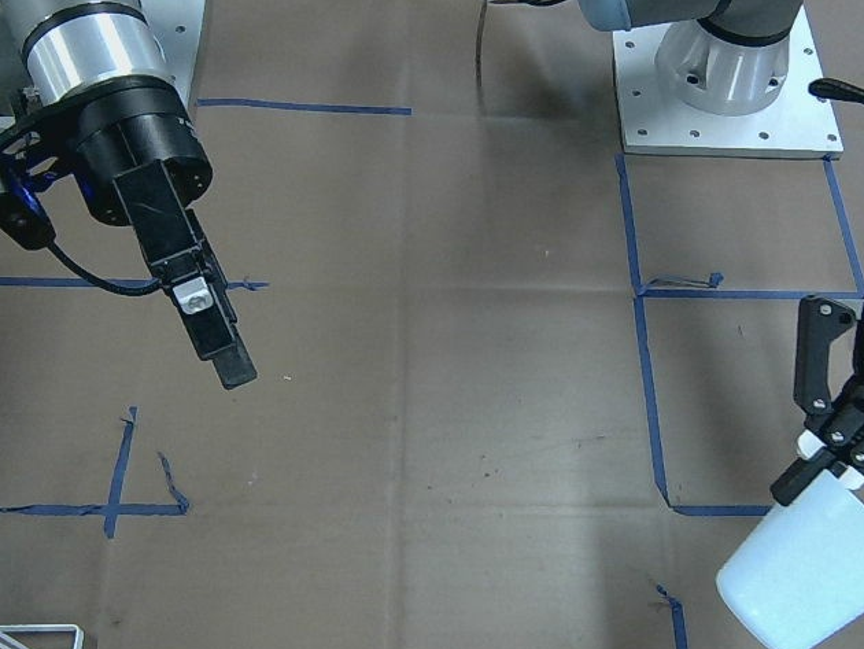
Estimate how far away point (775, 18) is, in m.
1.007
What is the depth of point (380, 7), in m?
1.165
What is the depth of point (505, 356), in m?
0.940
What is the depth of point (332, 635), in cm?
79.7
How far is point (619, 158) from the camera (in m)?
1.071
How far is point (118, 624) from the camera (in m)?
0.795
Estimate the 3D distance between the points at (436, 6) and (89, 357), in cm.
58.9
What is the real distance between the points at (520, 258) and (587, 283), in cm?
7.5
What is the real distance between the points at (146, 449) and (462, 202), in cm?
41.5
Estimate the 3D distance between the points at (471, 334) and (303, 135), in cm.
31.9
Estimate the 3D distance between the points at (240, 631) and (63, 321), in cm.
36.5
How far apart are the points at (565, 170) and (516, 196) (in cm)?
6.8
